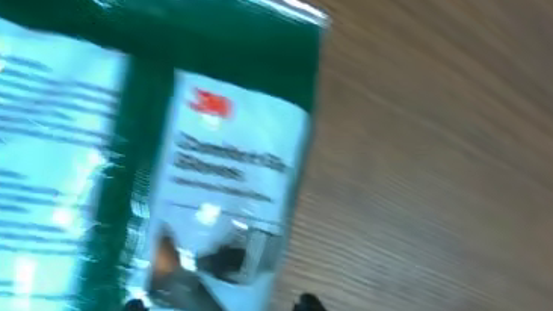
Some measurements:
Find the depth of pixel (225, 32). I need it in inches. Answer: From the lens, pixel (225, 32) is about 7.4 inches away.
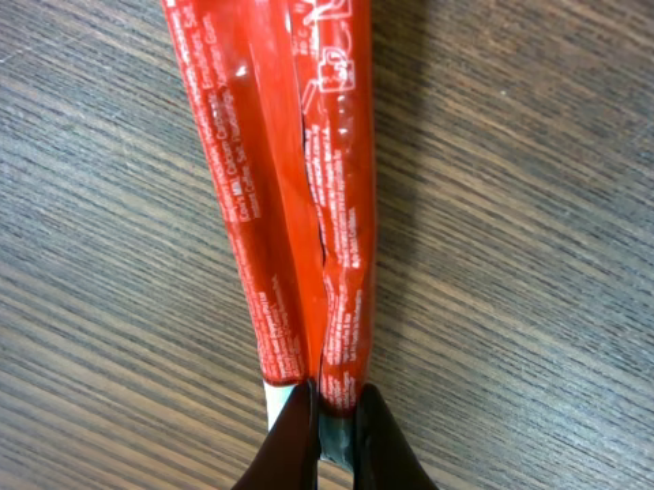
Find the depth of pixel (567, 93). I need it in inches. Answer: From the lens, pixel (567, 93) is about 2.6 inches away.
